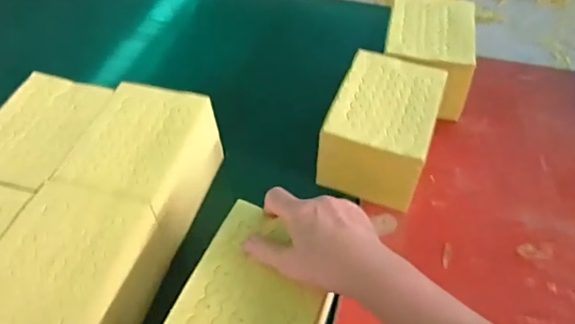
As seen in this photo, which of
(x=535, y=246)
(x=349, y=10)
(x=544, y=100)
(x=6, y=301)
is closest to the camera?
(x=6, y=301)

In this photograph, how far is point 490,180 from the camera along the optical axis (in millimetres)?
646

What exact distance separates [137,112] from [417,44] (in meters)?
0.379

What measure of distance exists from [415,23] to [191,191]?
0.395m

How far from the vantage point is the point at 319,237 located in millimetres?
400

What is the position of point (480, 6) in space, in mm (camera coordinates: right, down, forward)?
(972, -784, 2421)

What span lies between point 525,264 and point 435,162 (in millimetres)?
175

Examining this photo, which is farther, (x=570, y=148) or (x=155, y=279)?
(x=570, y=148)

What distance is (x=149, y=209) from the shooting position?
0.484 metres

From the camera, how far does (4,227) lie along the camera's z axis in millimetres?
465

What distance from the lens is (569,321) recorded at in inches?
20.20

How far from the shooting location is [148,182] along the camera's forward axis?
0.498m

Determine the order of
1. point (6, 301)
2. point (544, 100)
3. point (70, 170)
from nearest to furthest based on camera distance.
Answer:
point (6, 301) → point (70, 170) → point (544, 100)

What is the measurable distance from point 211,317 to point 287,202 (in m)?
0.119

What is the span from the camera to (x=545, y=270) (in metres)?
0.550

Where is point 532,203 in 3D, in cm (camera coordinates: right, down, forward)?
(31.7, 5.3, 62.2)

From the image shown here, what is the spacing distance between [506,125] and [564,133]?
8.4 centimetres

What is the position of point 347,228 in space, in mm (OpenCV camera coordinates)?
(51, 56, 405)

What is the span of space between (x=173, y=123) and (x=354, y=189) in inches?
9.15

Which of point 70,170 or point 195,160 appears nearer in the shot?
point 70,170

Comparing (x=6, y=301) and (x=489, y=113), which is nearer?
(x=6, y=301)

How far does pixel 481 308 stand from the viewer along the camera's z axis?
530mm

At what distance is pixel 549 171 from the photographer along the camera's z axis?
2.139 ft
